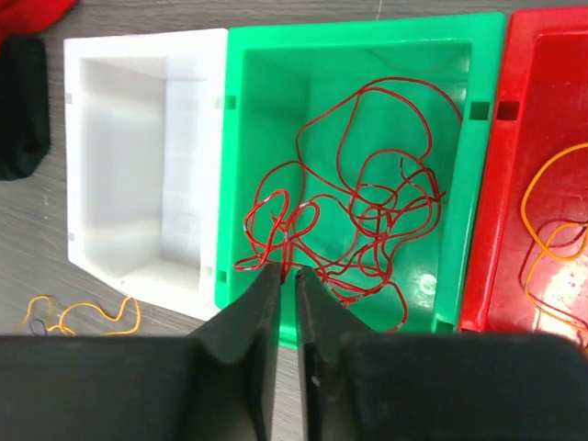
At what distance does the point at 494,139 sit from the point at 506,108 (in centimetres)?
1.1

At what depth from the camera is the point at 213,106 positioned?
0.20 metres

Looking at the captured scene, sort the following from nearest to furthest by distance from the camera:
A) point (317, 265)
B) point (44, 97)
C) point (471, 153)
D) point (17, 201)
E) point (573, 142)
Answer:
point (471, 153) → point (573, 142) → point (317, 265) → point (44, 97) → point (17, 201)

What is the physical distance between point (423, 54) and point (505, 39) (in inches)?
1.34

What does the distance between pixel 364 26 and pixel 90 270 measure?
0.23 metres

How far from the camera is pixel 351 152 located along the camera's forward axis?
0.814ft

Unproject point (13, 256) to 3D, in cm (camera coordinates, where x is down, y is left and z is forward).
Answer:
(4.0, 30.7, 43.1)

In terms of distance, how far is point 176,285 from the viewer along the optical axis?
0.930ft

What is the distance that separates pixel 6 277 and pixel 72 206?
0.27 m

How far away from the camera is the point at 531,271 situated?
20.8cm

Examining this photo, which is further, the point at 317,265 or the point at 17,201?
the point at 17,201

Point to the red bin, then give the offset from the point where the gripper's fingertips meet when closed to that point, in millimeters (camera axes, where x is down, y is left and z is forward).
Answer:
[489,211], offset (-23, -77, 2)

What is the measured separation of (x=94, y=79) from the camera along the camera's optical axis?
251 mm

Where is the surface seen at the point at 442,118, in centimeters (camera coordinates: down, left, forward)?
(-5.7, -8.3, 22.2)

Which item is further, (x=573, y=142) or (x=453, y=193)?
(x=573, y=142)

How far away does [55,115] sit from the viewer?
1.218 ft

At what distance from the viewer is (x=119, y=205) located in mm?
285

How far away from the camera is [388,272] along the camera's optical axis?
0.24 metres

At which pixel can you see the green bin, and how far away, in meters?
[351,28], 0.166 meters
